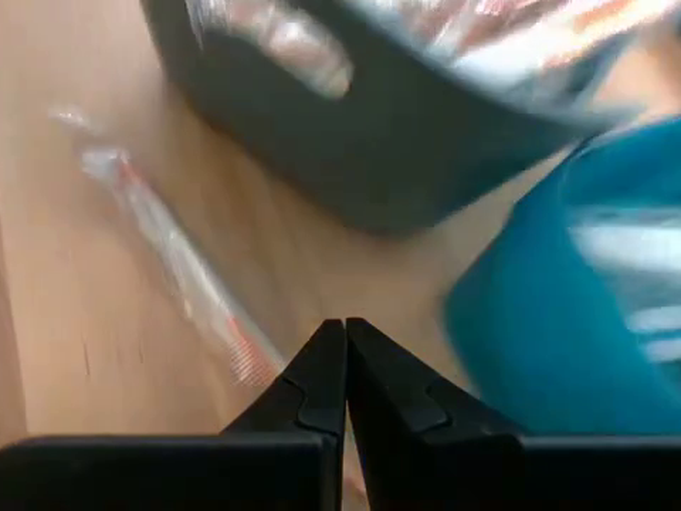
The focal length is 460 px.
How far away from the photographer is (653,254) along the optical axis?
0.370 ft

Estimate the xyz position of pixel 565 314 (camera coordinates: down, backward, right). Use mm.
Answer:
(13, -109, 51)

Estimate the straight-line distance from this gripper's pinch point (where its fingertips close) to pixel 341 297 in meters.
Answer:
0.032

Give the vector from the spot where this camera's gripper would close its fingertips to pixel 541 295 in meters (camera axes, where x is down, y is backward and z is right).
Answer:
(-0.009, -0.004, 0.046)

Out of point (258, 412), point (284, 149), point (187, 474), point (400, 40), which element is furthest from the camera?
point (284, 149)

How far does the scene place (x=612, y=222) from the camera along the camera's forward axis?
11.9 centimetres

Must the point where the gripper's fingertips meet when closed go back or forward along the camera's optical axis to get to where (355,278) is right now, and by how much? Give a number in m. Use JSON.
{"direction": "forward", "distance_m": 0.036}

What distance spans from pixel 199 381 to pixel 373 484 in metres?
0.060

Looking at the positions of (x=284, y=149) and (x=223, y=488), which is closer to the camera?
(x=223, y=488)

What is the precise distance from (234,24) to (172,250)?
65 millimetres

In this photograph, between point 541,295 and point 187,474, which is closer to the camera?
point 187,474

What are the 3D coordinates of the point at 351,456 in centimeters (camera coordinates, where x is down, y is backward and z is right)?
(5.4, -12.3, 0.3)

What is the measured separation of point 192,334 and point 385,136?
75mm

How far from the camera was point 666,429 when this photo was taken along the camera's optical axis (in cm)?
9.2

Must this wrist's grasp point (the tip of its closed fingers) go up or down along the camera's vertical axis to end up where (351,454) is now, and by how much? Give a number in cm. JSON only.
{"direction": "down", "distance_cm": 3.5}

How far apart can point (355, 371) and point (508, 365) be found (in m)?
0.057

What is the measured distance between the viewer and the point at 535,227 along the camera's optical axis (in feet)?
0.385

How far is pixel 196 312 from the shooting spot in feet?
0.417

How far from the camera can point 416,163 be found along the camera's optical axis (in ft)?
0.407

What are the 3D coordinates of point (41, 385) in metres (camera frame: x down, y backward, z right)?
(0.033, -0.109, -0.075)

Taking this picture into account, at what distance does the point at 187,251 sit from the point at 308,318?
0.041 meters

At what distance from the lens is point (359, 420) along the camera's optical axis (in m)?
0.087

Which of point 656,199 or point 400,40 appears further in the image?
point 656,199

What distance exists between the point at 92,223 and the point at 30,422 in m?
0.055

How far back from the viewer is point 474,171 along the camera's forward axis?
4.85 inches

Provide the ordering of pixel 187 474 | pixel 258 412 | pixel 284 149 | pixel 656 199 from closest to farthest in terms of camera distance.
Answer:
pixel 187 474, pixel 258 412, pixel 656 199, pixel 284 149

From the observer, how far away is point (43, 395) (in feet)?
0.357
